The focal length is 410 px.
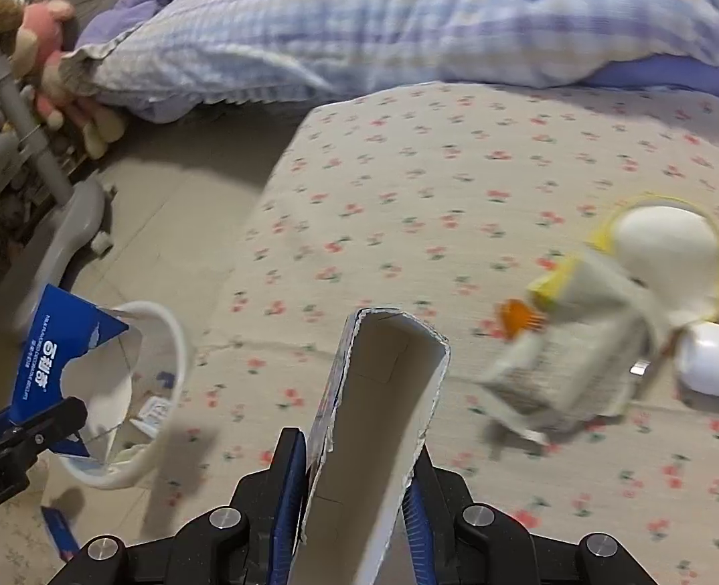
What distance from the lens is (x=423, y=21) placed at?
398 mm

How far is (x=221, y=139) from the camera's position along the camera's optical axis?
3.711 feet

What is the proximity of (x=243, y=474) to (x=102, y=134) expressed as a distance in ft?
5.16

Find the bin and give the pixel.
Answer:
[169, 346]

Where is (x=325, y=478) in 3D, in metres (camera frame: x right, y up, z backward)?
(-0.008, -0.042, -0.088)

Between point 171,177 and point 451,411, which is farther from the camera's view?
point 171,177

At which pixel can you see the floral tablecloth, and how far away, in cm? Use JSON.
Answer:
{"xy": [482, 185], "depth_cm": 30.2}

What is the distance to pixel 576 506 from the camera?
0.17 meters

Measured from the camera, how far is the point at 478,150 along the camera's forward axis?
12.76 inches

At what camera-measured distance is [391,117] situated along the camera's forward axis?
0.38 metres

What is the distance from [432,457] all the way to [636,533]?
123 mm

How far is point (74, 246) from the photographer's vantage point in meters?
0.98

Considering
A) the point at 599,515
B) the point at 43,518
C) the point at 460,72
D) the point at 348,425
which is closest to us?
the point at 348,425

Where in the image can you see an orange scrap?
(517,315)

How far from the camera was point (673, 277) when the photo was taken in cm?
17.1

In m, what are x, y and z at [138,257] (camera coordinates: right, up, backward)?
(-0.562, 0.100, -0.948)

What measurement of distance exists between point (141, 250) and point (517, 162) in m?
0.95

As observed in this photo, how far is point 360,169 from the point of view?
35.2 cm

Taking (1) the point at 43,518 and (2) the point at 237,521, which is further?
(1) the point at 43,518

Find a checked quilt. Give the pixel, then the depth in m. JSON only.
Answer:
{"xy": [382, 10], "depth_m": 0.434}

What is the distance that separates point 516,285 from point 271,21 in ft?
1.88
